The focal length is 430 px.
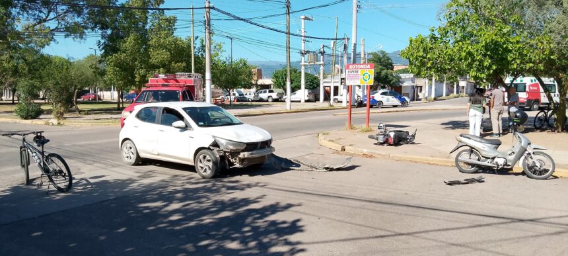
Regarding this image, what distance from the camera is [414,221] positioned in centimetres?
560

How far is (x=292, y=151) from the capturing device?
12.0m

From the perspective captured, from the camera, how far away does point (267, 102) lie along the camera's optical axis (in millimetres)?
56844

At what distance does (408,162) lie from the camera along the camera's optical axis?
10266 mm

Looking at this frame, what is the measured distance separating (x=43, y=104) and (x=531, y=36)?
4809 centimetres

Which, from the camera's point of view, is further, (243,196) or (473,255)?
(243,196)

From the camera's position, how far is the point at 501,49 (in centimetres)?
1209

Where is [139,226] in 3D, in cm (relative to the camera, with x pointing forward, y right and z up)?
(544, -183, -125)

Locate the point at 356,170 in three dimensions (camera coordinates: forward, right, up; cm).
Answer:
(923, 155, -92)

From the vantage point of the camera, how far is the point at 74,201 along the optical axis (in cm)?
671

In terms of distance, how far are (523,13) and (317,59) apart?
39102 mm

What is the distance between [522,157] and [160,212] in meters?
6.84

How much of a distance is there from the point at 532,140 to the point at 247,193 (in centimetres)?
967

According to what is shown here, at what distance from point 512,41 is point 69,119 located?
21.3m

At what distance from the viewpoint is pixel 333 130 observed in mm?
17172

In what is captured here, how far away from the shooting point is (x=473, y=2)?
44.6 feet

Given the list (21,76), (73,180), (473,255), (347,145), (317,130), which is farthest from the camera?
(21,76)

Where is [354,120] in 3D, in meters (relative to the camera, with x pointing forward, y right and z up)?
(22.31, 3.65, 0.41)

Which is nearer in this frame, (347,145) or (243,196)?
(243,196)

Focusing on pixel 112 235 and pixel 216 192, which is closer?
pixel 112 235

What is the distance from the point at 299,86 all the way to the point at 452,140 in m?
52.1

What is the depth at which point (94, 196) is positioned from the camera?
7.04m

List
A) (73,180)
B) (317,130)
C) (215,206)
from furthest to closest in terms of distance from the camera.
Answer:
(317,130)
(73,180)
(215,206)
